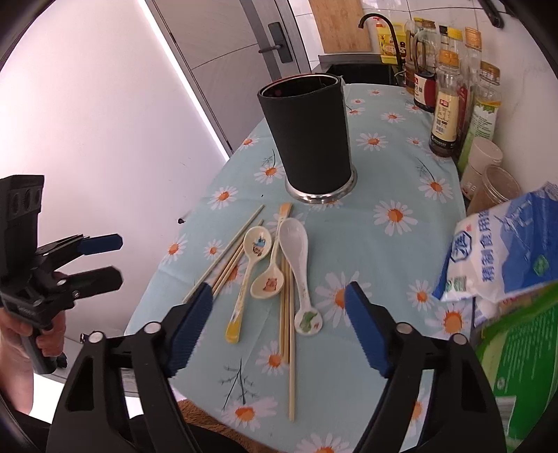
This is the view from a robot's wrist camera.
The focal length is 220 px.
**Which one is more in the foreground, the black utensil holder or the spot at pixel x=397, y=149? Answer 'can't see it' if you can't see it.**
The black utensil holder is closer to the camera.

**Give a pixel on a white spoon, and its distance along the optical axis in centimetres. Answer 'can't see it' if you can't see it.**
x=295, y=240, 27 centimetres

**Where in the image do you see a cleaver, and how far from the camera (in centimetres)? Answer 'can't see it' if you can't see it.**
can't see it

